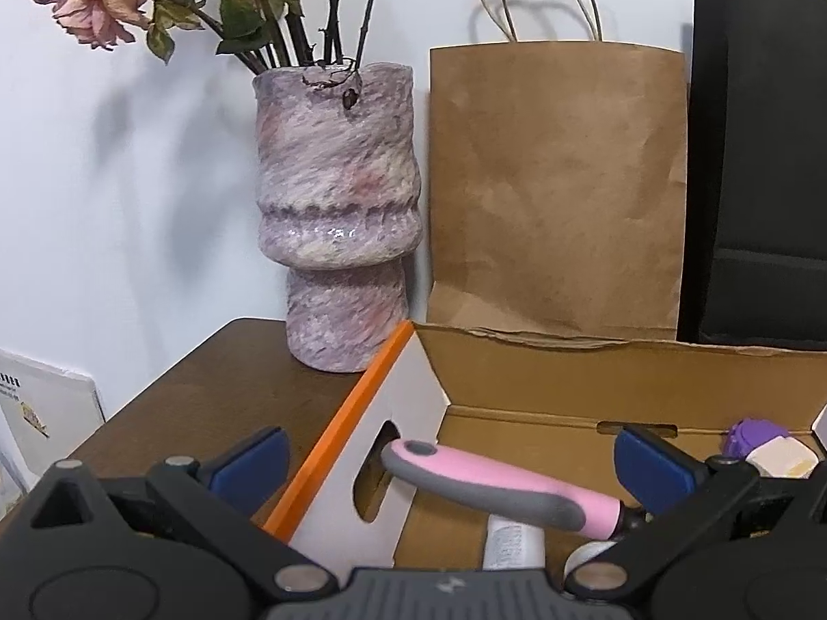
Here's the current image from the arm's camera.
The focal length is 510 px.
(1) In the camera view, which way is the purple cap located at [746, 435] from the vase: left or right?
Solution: right
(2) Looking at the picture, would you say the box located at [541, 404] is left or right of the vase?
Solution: right
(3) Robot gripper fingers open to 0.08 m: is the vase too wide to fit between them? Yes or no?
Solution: yes
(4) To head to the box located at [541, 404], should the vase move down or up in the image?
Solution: down
